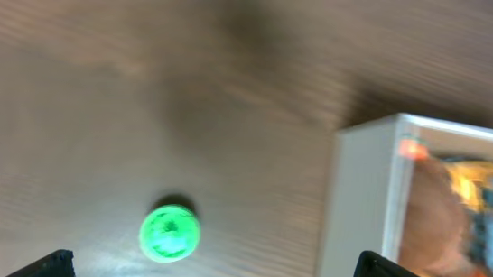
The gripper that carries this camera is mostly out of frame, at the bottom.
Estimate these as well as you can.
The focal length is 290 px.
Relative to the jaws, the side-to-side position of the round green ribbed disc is 3.6 cm to the left.
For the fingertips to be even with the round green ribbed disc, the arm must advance 14.6 cm.
